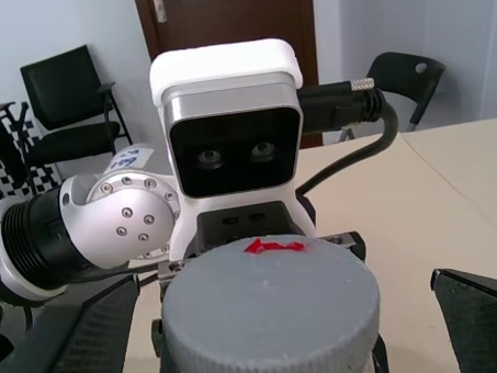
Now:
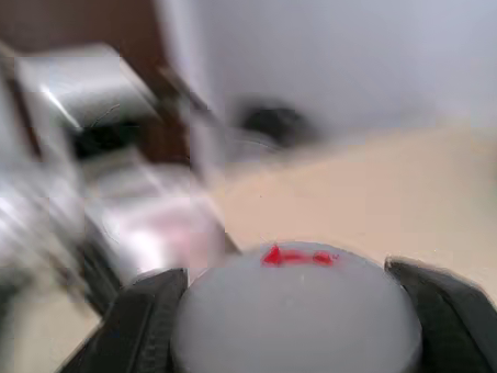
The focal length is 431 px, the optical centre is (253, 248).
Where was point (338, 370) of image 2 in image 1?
moved
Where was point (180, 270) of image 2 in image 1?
on the gripper
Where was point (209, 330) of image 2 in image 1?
moved
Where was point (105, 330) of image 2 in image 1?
on the gripper
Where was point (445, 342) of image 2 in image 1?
on the gripper
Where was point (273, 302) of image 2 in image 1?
moved
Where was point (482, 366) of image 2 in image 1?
on the gripper
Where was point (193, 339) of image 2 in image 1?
moved
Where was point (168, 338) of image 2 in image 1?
on the gripper
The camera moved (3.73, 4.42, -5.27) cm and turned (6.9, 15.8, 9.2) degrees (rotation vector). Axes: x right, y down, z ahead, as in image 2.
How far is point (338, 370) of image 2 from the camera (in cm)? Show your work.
In image 1: it moved, so can't triangulate
Estimated depth ≈ 7.2 cm
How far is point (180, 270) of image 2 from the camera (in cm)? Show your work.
In image 1: it moves with the camera, so can't triangulate
Estimated depth ≈ 9.8 cm
